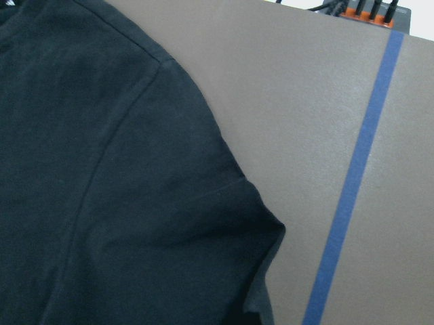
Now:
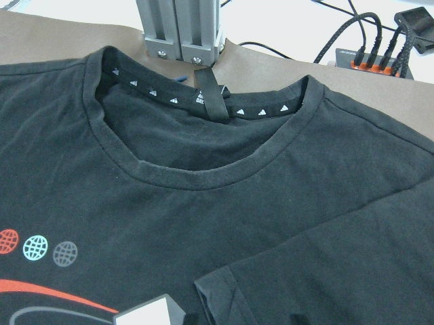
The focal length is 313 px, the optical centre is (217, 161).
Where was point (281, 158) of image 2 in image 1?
[5, 44]
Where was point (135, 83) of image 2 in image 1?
out of view
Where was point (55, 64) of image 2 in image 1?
out of view
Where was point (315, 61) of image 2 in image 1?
out of view
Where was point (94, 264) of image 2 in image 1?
out of view
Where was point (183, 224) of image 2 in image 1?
out of view
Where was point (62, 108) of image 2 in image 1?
out of view
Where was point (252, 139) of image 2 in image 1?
out of view
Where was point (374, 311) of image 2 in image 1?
[13, 178]
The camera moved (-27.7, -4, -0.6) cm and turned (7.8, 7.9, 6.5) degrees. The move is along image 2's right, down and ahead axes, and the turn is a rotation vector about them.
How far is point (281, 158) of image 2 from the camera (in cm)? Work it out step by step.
In image 1: (5, 44)
Lens distortion: small
Without the rotation = (5, 44) rotated by (-7.8, -7.9, -6.5) degrees = (-66, 109)
Shift in x = -66 - 281 = -347 px
Pixels from centre = -66 - 217 = -283 px
Depth = (focal length * move right - pixels from centre * move ahead) / shift = (313 * (-27.7) - (-283) * (-0.6)) / (-347) = (-8670.1 - 169.8) / (-347) = -8839.9 / (-347) = 25.5 cm
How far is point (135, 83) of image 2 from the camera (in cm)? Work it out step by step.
In image 1: out of view, so can't triangulate
Depth: about 27.9 cm
